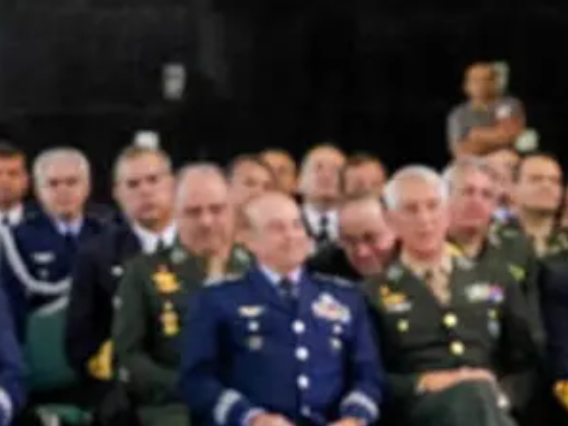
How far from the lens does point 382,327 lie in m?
5.75

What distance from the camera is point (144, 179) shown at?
23.5ft

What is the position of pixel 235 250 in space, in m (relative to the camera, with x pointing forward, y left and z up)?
(6.34, 0.16, -0.13)

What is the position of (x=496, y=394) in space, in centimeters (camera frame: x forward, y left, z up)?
(540, -61, -52)

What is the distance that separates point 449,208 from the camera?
246 inches

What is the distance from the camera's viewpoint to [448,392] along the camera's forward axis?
5.46 metres

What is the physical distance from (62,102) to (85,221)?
11.5 feet

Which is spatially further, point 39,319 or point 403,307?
point 39,319

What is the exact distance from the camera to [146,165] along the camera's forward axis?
284 inches

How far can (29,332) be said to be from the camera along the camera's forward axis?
6.77 m

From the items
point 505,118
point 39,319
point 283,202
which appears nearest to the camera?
point 283,202

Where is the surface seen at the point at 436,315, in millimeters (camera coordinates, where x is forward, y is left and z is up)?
(5720, -464, -312)

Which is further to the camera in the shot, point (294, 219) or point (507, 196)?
point (507, 196)

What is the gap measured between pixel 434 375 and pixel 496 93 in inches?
177

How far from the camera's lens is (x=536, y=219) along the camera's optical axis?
732 centimetres

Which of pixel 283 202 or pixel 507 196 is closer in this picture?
pixel 283 202

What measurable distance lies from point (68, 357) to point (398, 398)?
1.40m

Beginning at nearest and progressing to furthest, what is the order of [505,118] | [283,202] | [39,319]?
[283,202] → [39,319] → [505,118]

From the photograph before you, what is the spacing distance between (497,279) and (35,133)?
5.57m

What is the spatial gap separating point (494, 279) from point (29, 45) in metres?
5.63

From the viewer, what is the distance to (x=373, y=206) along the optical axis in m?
6.55

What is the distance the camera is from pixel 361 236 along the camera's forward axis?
649cm

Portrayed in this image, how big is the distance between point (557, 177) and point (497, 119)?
7.26 ft
